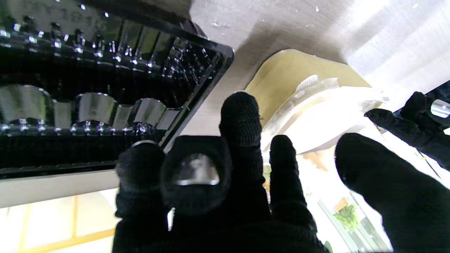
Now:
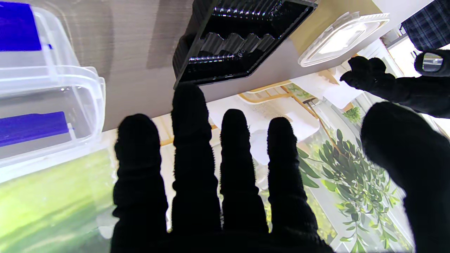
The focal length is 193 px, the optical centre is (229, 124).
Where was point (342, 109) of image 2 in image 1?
[333, 208]
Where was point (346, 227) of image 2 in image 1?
out of view
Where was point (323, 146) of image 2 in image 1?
out of view
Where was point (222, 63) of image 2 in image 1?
[96, 140]
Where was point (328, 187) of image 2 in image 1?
out of view
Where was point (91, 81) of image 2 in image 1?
out of view
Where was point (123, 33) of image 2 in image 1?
out of view
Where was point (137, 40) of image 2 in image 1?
out of view
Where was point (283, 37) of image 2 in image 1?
[191, 106]
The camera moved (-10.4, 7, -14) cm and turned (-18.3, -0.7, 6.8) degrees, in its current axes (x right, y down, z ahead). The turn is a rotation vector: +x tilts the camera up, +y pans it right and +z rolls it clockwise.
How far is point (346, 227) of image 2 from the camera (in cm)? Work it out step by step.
Same point in image 1: out of view, so can't triangulate
Depth by eye: about 42.8 cm
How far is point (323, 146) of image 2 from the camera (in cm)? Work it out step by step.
Same point in image 1: out of view, so can't triangulate
Depth by eye: about 53.3 cm
